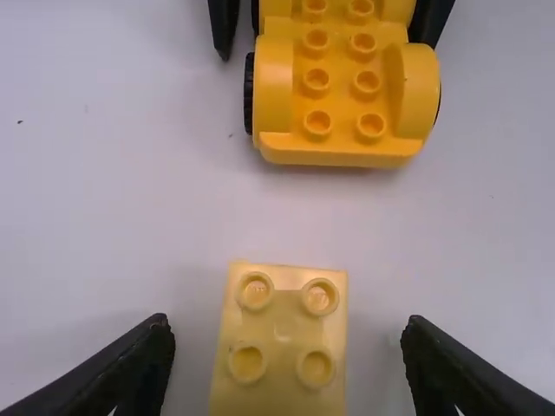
How far is the spot at pixel (379, 403) from where the picture was taken? Reply in plain English.

The range from the camera to the spot at pixel (379, 403) is 99 mm.

how much behind the spot at pixel (388, 318) is the spot at pixel (508, 163)
Reply in plain English.

The additional distance from the camera to the spot at pixel (508, 163), beyond the spot at pixel (388, 318), is 22 mm.

Depth to the spot at pixel (392, 133), please. Reply in plain English.

The z-distance from the camera to the spot at pixel (392, 133) is 106 mm.

What is the direct line distance between the spot at pixel (178, 373) and the spot at pixel (379, 403)? Reply in plain English.

distance from the spot at pixel (178, 373) to the spot at pixel (379, 403) is roughly 59 mm

In the actual world, the spot at pixel (392, 133) is how far from the spot at pixel (388, 318)? Reply in plain English.

The distance of the spot at pixel (392, 133) from the spot at pixel (388, 318) is about 59 mm.

